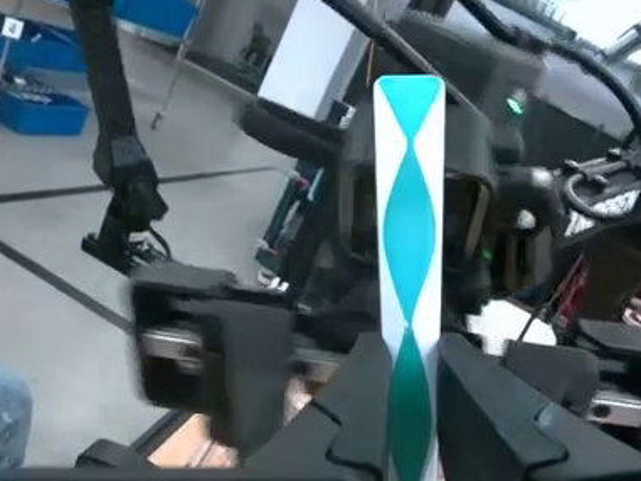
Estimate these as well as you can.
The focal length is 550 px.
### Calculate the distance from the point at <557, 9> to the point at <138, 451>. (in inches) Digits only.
194.0

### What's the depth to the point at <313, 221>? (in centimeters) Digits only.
64.6

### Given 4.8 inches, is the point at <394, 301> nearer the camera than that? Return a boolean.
true

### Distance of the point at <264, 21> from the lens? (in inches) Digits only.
208.5

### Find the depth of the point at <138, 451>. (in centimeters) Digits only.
47.4

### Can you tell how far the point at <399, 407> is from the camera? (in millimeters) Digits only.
96

